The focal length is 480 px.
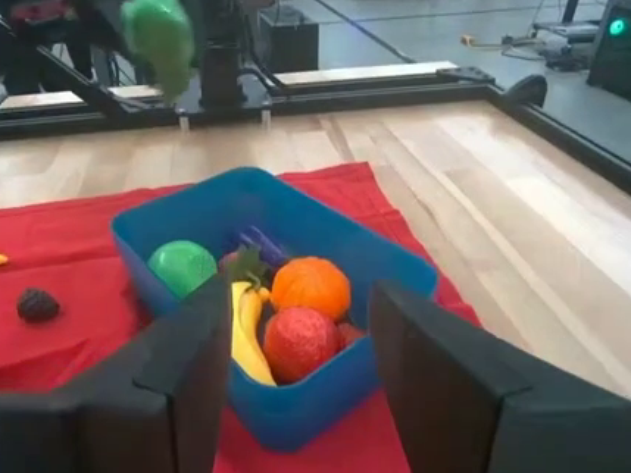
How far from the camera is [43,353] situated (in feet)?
0.957

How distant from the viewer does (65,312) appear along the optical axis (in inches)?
12.86

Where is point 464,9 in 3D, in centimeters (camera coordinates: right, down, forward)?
(143.8, -222.9, 477.3)

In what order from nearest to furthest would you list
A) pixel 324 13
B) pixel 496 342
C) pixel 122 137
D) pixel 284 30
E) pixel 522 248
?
pixel 496 342 → pixel 522 248 → pixel 122 137 → pixel 284 30 → pixel 324 13

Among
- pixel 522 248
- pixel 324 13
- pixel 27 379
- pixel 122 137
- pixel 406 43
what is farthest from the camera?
pixel 324 13

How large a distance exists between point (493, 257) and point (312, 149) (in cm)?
24.9

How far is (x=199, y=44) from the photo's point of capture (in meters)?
0.281

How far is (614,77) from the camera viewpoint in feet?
11.203

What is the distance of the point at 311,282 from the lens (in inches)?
12.16

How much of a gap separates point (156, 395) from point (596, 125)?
343.0 cm

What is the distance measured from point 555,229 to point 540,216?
2.2 centimetres

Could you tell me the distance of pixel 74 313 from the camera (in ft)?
1.068

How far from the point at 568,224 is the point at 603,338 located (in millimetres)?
141

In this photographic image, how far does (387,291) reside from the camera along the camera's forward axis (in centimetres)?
9.8

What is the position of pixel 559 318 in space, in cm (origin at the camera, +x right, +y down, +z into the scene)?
(16.4, 5.5, 34.4)

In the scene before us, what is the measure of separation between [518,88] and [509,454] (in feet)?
2.235

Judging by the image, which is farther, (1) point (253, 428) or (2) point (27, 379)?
(2) point (27, 379)

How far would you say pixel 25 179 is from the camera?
49.3 centimetres

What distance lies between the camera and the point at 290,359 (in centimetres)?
26.2

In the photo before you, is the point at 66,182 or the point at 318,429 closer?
the point at 318,429

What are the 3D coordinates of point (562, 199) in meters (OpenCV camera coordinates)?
(0.232, -0.036, 0.478)

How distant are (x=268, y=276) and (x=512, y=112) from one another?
457mm

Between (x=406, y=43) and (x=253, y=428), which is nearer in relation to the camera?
(x=253, y=428)
